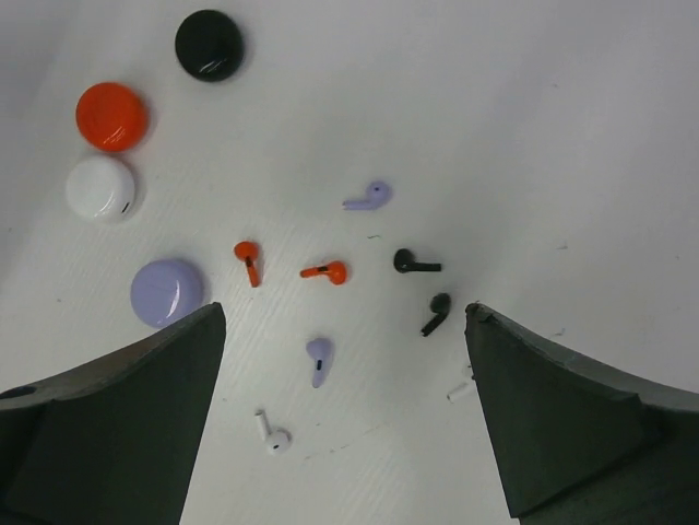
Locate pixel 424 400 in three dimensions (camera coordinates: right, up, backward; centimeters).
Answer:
(5.1, -9.4, -29.1)

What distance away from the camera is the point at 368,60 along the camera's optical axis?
0.297m

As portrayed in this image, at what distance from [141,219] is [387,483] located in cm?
25.9

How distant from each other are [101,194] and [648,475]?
34.1 centimetres

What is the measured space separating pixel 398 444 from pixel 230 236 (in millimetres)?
187

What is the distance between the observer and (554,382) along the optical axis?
0.086 metres

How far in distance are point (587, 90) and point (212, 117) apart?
26.0 centimetres

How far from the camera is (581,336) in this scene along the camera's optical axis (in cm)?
28.0

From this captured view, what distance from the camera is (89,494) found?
0.242 feet

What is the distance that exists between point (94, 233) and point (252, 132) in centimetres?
14.2

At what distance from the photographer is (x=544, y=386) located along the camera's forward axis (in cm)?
9.1

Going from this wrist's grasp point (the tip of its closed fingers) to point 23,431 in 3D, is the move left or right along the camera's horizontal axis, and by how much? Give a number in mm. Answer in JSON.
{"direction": "left", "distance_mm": 42}

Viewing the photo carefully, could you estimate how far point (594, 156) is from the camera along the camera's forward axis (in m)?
0.280

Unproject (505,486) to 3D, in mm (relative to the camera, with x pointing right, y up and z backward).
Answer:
(42, -60, -115)

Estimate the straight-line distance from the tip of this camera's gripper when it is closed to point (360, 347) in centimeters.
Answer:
15.3

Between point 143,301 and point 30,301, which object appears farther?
point 30,301

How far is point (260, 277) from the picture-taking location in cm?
30.4

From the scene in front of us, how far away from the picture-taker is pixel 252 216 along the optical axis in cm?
30.5

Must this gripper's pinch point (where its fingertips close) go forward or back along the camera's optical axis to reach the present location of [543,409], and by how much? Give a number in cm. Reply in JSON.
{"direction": "back", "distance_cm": 5.9}

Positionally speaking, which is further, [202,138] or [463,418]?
[202,138]

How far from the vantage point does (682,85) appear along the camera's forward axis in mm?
274

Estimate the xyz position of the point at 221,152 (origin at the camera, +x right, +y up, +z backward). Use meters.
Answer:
(-0.093, 0.081, -0.308)

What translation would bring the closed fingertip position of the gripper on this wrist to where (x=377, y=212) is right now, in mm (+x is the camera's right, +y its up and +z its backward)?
(21, 52, -146)

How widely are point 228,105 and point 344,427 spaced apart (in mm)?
244

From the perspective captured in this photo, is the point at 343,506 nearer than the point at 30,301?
Yes
